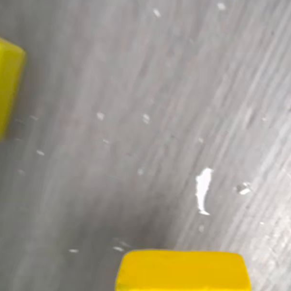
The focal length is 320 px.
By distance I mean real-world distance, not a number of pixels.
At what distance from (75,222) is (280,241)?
0.075 metres

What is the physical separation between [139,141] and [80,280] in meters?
0.055

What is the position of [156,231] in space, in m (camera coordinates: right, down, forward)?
(0.005, 0.029, 0.114)

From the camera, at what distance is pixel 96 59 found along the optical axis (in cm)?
10.9

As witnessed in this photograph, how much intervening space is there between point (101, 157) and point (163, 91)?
2.9cm

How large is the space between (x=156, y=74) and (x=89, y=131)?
0.093 feet

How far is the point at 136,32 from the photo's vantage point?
0.106m

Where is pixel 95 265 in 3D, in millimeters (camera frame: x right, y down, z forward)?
(-18, 42, 119)

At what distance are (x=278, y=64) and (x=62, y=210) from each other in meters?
0.086

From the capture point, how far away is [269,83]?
0.103 m

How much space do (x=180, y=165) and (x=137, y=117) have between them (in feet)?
0.068

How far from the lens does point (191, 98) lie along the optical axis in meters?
0.107

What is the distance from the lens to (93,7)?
0.107 meters

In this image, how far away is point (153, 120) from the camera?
10.9 cm

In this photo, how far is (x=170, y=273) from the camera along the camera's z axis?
6.9 cm

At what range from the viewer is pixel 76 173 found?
0.115 metres

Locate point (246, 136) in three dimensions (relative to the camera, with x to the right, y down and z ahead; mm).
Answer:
(34, -3, 106)

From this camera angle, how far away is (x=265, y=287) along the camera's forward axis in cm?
11.2
